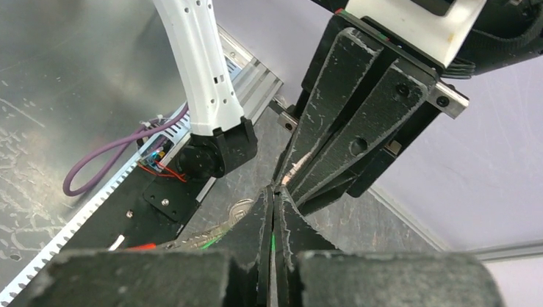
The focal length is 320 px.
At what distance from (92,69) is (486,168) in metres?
0.785

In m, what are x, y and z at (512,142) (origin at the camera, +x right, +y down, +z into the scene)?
(0.473, -0.021, 0.608)

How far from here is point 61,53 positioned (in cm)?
49.7

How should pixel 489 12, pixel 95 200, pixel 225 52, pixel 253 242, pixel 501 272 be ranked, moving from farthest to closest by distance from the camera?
pixel 501 272 → pixel 225 52 → pixel 95 200 → pixel 489 12 → pixel 253 242

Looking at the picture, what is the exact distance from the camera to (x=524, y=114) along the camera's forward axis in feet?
1.846

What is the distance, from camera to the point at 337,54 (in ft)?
0.488

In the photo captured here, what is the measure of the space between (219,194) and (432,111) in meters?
0.432

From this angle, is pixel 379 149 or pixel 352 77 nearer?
pixel 352 77

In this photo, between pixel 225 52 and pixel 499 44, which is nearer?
pixel 499 44

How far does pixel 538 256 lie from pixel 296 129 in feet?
2.958

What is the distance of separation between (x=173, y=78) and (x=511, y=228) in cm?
85.0

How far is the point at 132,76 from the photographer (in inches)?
21.51

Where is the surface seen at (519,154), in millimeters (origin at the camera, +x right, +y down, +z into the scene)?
(496, 2, 620)

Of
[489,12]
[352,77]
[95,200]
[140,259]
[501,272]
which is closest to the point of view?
[140,259]

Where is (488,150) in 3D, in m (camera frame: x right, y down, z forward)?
(0.448, -0.005, 0.643)

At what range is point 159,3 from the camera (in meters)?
0.360

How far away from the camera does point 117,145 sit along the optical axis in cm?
46.6

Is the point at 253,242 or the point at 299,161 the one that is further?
the point at 299,161

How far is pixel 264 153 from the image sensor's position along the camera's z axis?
636 millimetres

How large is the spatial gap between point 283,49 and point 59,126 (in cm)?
43.3

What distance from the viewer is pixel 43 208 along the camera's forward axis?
408 millimetres

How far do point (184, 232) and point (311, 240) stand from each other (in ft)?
1.463

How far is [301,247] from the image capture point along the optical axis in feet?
0.257
